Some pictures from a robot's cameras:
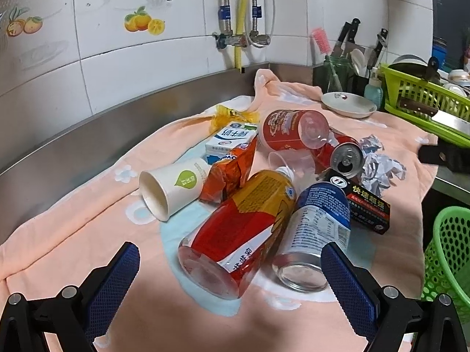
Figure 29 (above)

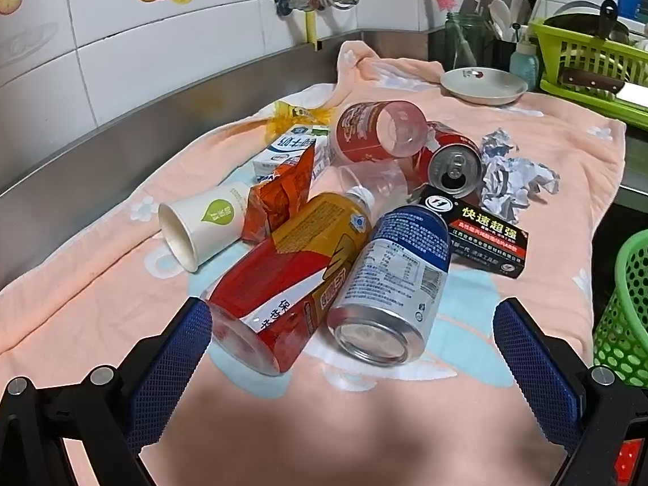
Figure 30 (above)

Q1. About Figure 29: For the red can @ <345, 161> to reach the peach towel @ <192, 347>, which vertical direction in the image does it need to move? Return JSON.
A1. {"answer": "down"}

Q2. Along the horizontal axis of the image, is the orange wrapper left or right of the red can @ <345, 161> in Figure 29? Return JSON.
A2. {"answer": "left"}

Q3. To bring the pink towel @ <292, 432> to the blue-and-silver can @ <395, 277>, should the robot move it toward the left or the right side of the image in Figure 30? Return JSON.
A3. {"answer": "right"}

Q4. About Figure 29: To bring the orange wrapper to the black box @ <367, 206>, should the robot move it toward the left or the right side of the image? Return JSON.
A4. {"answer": "right"}

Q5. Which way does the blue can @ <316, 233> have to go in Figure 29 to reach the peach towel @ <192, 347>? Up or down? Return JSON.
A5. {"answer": "down"}

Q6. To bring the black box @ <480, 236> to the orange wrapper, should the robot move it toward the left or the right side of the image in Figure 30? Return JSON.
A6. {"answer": "left"}

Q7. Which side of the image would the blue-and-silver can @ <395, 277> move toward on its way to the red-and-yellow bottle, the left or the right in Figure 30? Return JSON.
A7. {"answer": "left"}

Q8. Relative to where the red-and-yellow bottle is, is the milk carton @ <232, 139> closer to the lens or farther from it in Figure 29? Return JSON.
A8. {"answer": "farther"}

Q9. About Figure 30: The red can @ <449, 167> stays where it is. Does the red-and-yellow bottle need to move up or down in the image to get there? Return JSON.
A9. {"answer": "up"}

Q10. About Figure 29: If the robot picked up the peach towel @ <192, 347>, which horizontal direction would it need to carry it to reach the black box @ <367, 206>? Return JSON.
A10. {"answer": "right"}

